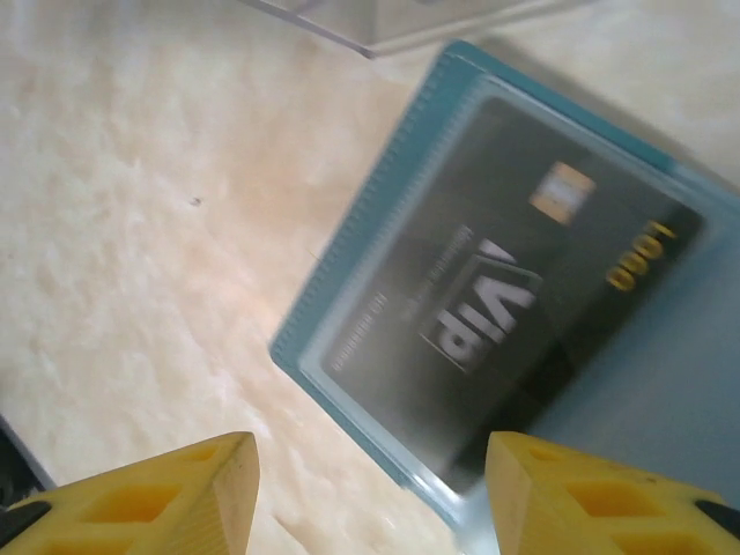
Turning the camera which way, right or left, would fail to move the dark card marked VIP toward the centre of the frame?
Left.
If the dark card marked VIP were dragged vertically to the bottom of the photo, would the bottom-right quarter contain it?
Yes.
